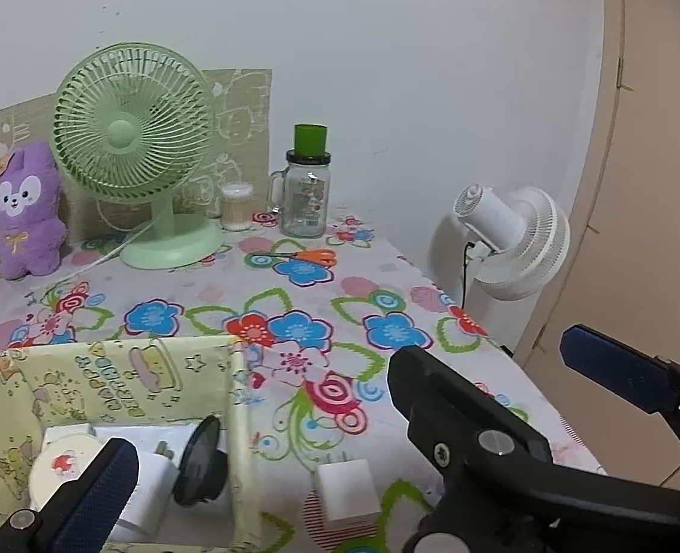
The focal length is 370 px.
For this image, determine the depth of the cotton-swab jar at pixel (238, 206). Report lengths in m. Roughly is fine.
0.61 metres
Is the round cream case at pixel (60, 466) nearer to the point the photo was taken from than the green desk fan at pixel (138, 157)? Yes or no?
yes
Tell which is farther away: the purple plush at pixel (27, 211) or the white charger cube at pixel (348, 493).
the purple plush
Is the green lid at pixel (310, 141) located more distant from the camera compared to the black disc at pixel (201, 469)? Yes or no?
yes
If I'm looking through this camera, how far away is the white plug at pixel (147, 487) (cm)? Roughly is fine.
19 centimetres
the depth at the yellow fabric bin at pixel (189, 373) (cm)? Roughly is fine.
24 centimetres
